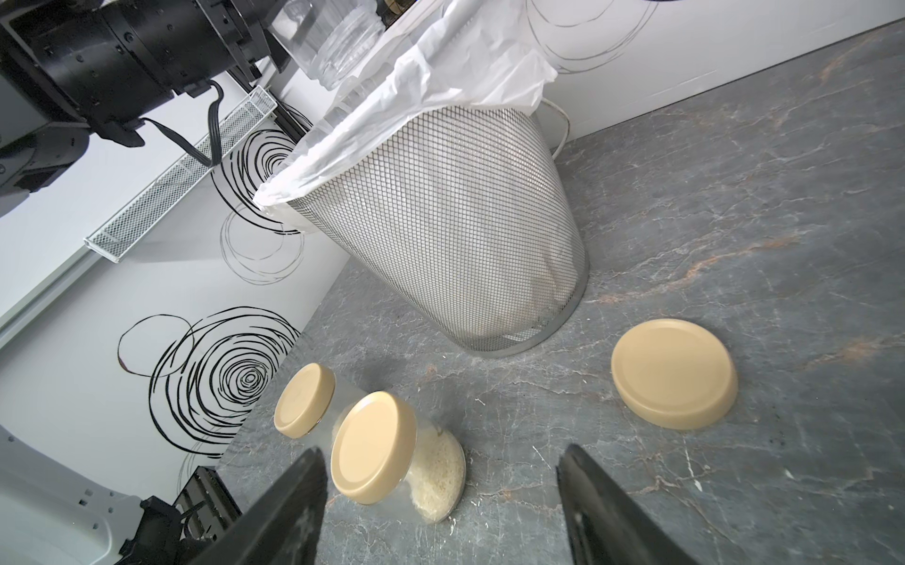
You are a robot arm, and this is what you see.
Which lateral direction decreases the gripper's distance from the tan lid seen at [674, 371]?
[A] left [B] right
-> [B] right
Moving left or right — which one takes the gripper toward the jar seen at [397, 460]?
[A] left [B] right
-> [A] left
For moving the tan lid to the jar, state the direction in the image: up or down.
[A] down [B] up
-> [A] down
